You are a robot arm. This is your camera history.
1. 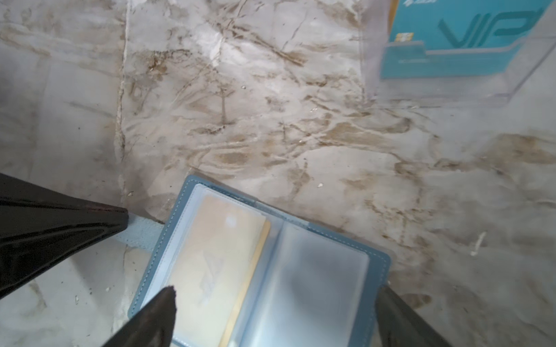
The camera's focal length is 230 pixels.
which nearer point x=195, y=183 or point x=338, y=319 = Point x=338, y=319
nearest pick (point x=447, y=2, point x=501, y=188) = Point x=447, y=2
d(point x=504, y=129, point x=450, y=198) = 2.6 inches
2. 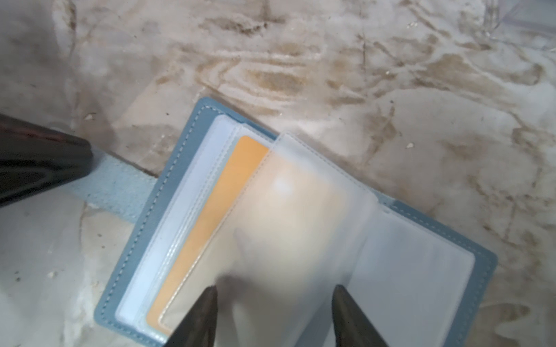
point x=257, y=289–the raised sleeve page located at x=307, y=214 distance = 1.4 inches
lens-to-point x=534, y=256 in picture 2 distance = 4.7 inches
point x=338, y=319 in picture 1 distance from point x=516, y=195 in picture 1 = 5.7 inches
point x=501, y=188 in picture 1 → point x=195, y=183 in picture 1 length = 8.6 inches
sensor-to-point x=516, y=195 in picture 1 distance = 6.3 inches
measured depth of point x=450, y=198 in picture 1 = 6.4 inches
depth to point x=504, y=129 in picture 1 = 6.7 inches
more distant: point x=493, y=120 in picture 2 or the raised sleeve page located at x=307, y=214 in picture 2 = Point x=493, y=120 in picture 2
